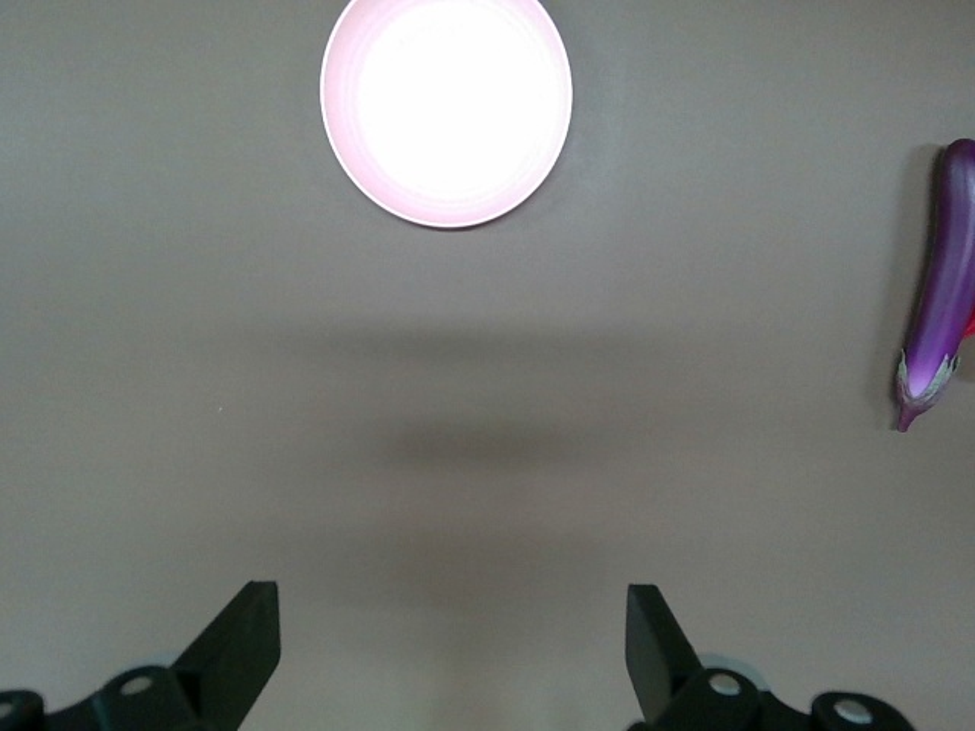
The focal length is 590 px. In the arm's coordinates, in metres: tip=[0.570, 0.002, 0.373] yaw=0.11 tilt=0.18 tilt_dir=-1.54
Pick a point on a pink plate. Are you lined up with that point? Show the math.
Pink plate: at (447, 107)
Where the gripper would land: (486, 327)
Error right in the picture ≈ -0.029 m
Error up in the picture ≈ 0.184 m
Picture right, in the arm's axes = (cos(yaw), sin(yaw)) = (cos(0.11), sin(0.11)) = (0.994, 0.110)
Picture up, in the arm's axes = (-sin(yaw), cos(yaw)) = (-0.110, 0.994)
Move = error right × picture right + error up × picture up = -0.029 × (0.994, 0.110) + 0.184 × (-0.110, 0.994) = (-0.049, 0.180) m
Goal = tip + move = (0.570, 0.002) + (-0.049, 0.180) = (0.521, 0.182) m
Distance to move = √((-0.049)² + 0.180²) = 0.187 m
Lined up (within 0.02 m)? 0.187 ≥ 0.02, so no
